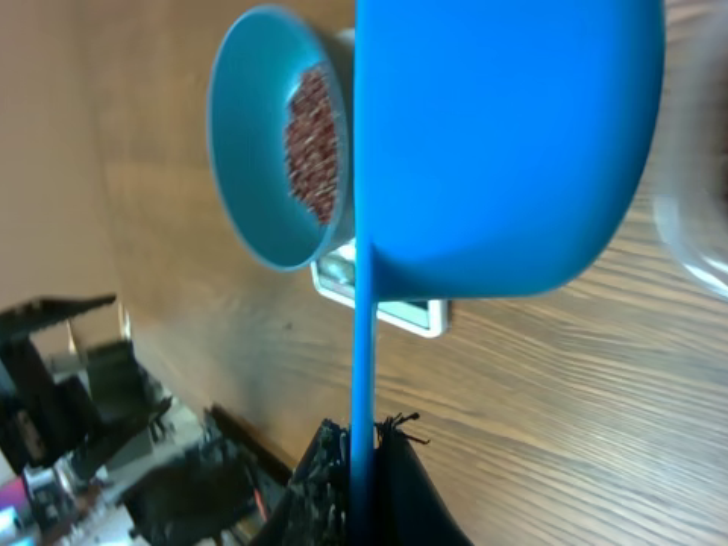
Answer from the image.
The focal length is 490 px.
nearest to cam (the spot at (184, 210)|the spot at (93, 226)): spot at (184, 210)
viewer distance to the spot at (172, 369) (cm): 92
dist the spot at (93, 226) to the spot at (593, 461) (cm): 102
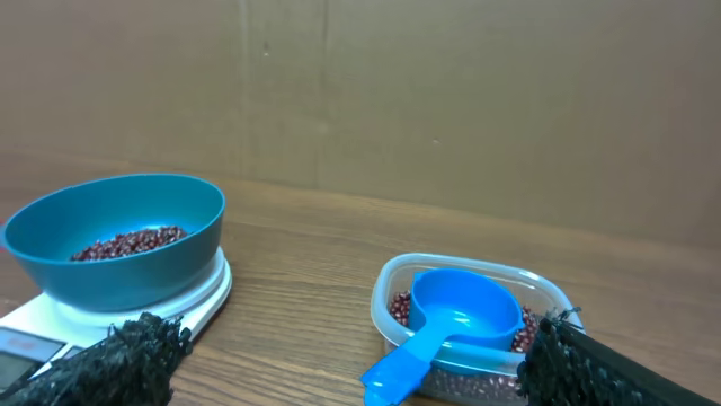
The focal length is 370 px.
nearest to cam (the spot at (152, 311)|the spot at (453, 148)): spot at (152, 311)
viewer distance to the spot at (639, 221) (cm): 57
dist the spot at (477, 240) to the spot at (519, 335) (cm): 24
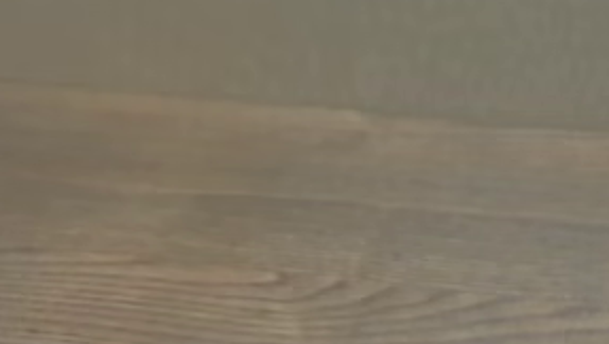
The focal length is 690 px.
nearest to cam (the spot at (113, 238)|the spot at (576, 69)): spot at (113, 238)
viewer distance to the spot at (285, 147) (cm): 55
dist the spot at (540, 217) to the spot at (62, 264) (cm): 30
